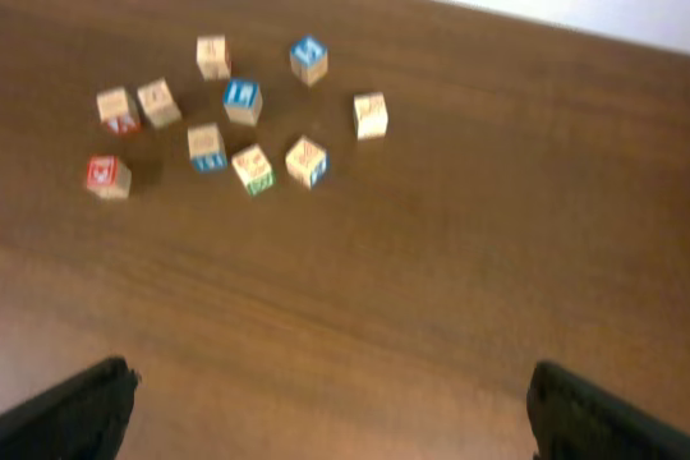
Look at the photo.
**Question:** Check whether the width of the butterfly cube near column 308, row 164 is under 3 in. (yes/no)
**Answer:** yes

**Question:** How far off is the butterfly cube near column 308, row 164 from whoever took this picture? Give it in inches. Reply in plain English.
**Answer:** I'd estimate 15.7 in.

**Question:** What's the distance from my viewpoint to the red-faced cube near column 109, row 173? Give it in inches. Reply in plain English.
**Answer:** Maybe 15.8 in.

